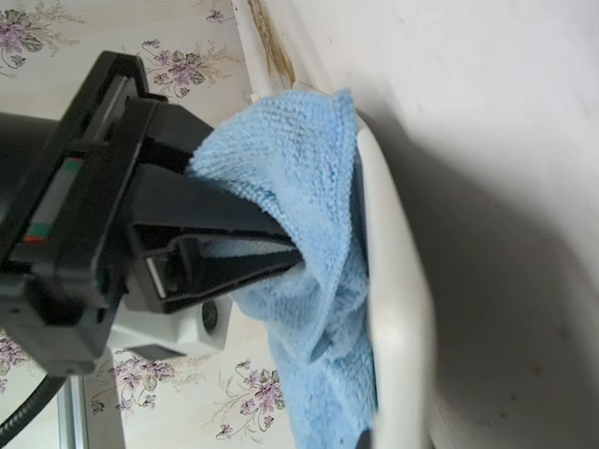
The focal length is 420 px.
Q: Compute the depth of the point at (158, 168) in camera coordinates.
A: about 0.142 m
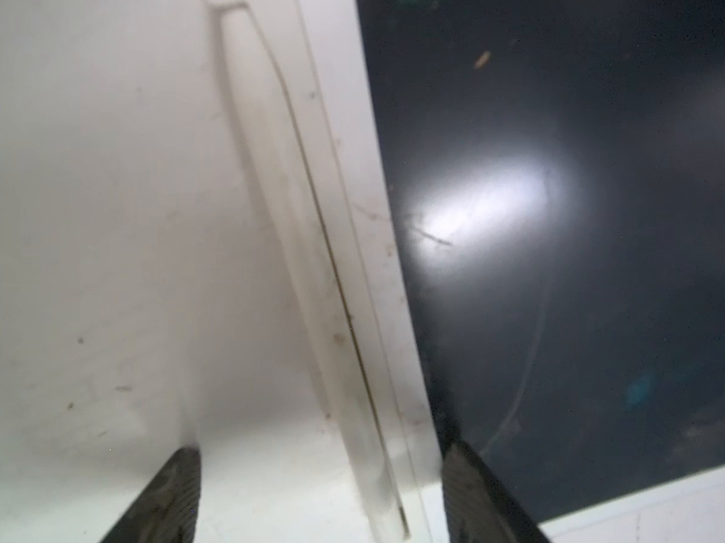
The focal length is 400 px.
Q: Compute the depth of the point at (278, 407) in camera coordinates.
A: about 0.083 m
